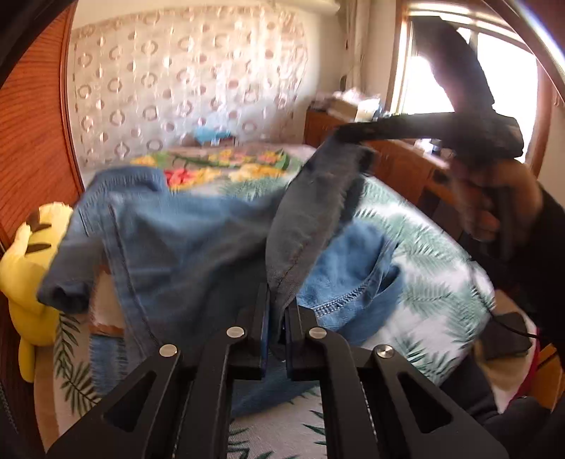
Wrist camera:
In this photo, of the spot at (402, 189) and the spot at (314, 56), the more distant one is the spot at (314, 56).
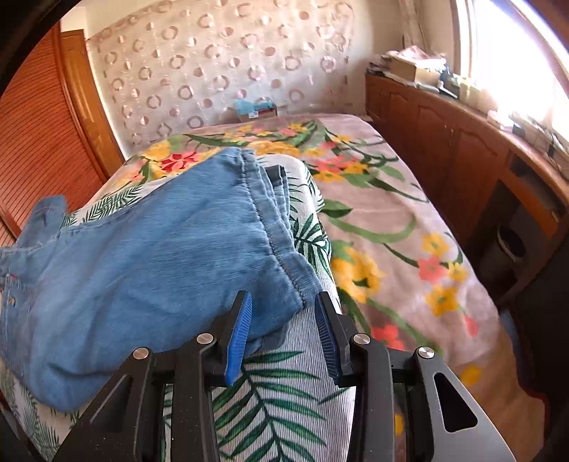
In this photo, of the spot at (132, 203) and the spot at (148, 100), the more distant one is the spot at (148, 100).
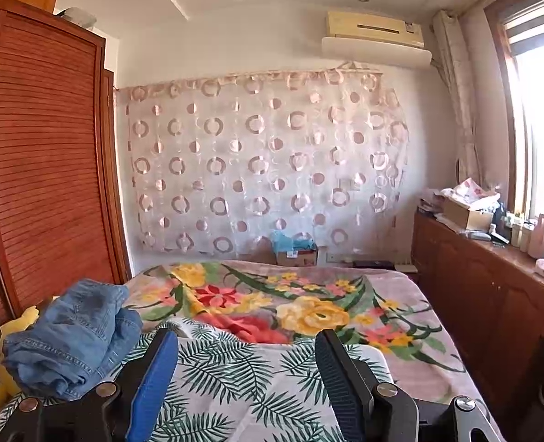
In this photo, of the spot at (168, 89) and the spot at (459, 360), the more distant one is the spot at (168, 89).
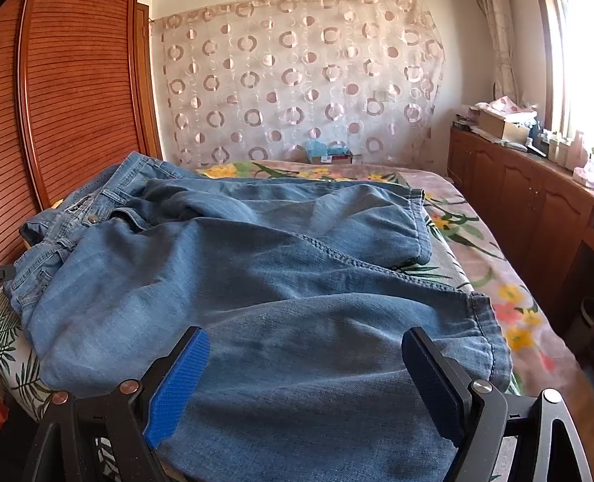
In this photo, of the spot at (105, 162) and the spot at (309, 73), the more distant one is the spot at (309, 73).
